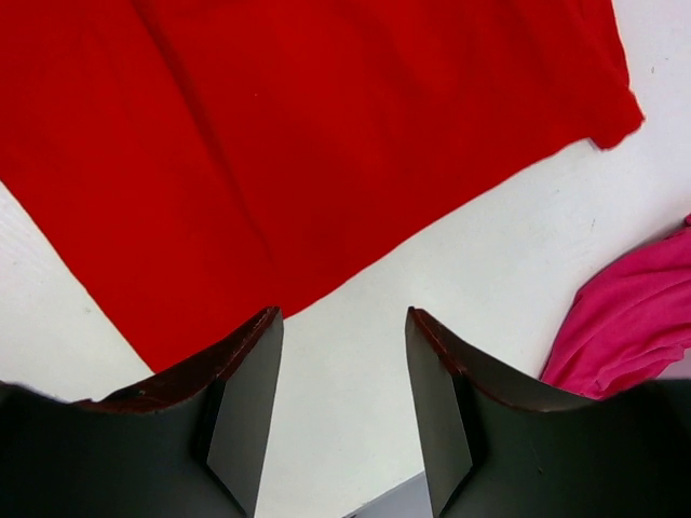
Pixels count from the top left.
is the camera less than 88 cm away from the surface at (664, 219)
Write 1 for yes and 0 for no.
1
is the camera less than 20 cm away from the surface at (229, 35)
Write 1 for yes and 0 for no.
0
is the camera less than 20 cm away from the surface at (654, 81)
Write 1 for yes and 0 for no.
0
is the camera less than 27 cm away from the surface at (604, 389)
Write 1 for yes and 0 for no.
0
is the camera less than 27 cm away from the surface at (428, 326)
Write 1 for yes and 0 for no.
1
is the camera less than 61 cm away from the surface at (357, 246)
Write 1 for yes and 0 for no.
1
